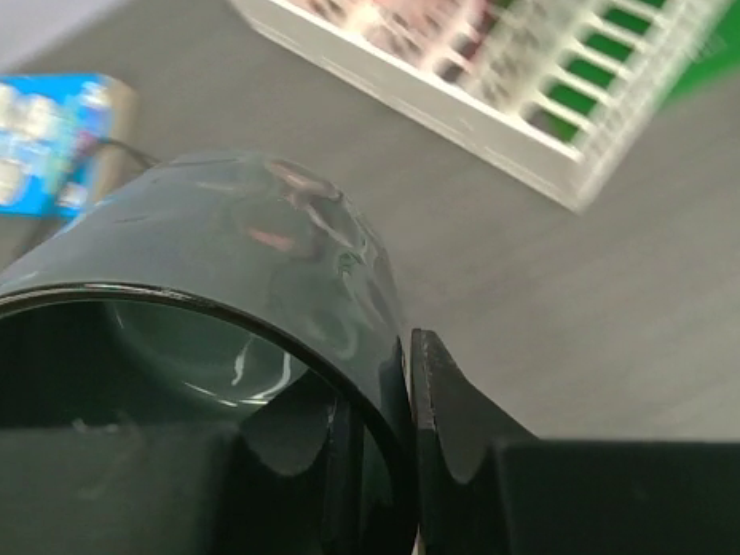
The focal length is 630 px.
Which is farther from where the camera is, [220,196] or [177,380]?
[177,380]

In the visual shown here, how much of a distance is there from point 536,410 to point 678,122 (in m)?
0.220

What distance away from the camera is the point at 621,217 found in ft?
1.356

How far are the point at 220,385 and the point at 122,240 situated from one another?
74 millimetres

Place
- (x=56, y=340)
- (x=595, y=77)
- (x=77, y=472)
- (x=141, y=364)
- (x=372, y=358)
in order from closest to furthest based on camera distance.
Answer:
(x=77, y=472)
(x=372, y=358)
(x=56, y=340)
(x=141, y=364)
(x=595, y=77)

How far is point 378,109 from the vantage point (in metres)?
0.495

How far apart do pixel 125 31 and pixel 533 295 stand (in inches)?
18.33

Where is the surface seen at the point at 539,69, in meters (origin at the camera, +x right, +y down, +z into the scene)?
(0.122, -0.150, 0.440)

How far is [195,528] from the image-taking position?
0.036 m

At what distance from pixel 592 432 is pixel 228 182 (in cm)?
32.8

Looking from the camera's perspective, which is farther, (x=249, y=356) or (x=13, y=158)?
(x=13, y=158)

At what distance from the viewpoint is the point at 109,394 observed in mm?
150

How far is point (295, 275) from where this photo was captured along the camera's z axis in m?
0.108

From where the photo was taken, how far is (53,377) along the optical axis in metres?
0.137

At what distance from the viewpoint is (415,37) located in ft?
1.480

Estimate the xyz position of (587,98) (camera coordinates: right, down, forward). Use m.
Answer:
(0.156, -0.128, 0.437)

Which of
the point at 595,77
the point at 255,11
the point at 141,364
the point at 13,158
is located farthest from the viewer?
the point at 13,158

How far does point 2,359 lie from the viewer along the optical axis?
12.3 cm

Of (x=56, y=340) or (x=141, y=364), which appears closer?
(x=56, y=340)

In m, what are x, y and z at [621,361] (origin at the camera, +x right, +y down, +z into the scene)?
(0.161, 0.054, 0.392)

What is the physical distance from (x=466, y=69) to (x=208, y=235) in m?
0.407

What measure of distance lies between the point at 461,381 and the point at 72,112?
1.850 feet

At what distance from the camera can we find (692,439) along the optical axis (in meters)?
0.369
